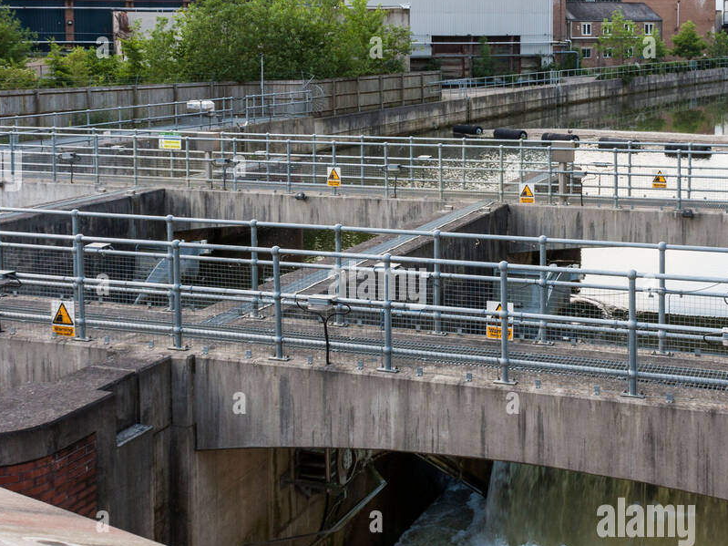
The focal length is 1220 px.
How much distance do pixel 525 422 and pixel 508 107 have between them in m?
62.4

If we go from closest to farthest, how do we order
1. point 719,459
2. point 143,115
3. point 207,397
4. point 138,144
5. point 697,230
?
point 719,459 < point 207,397 < point 697,230 < point 138,144 < point 143,115

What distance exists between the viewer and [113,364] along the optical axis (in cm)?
1124

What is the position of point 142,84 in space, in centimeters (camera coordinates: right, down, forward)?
(-931, -792, 5180)

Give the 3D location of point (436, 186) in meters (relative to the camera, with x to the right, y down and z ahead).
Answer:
(1.67, -1.98, 28.02)

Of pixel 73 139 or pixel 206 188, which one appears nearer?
pixel 206 188

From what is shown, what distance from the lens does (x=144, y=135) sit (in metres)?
30.1

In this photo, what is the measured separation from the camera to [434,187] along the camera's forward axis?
26832 millimetres

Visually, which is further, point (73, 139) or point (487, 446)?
point (73, 139)

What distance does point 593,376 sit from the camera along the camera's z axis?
10.6 meters

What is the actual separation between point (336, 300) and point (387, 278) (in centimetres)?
58

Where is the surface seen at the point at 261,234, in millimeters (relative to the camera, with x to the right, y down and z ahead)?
(-2300, -851, 27343)

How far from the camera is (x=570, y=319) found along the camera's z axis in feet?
32.2

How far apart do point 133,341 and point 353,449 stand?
2799 millimetres

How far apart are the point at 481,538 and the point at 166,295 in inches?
236

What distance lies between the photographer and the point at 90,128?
3786cm

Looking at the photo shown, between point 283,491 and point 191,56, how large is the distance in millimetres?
42050

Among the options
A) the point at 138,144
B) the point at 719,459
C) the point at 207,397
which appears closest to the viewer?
the point at 719,459

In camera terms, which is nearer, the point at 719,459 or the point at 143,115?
the point at 719,459

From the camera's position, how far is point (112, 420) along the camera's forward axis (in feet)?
33.9

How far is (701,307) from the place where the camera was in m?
25.6

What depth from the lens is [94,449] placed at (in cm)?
1012

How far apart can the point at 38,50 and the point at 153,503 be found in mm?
61851
